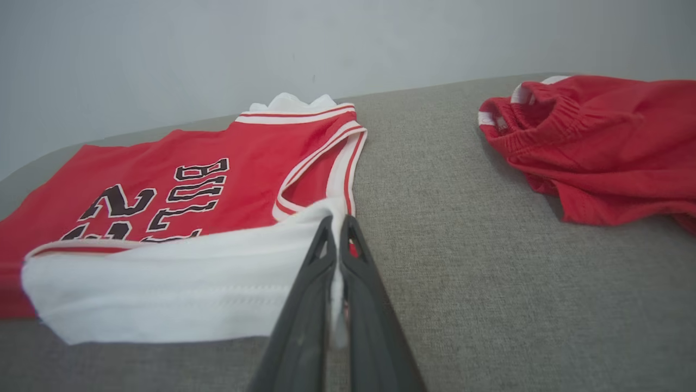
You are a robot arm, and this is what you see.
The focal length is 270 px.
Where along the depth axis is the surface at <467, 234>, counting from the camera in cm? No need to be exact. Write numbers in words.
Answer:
Seventeen centimetres.
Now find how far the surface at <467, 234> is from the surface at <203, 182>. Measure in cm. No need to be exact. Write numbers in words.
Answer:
Twenty-three centimetres.
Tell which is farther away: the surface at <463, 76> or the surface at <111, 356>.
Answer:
The surface at <463, 76>.
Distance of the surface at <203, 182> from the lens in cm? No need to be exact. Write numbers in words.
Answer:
Twenty-five centimetres.
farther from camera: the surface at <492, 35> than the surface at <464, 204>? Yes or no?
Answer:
Yes.
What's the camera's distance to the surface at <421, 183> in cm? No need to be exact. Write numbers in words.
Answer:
Twenty-one centimetres.
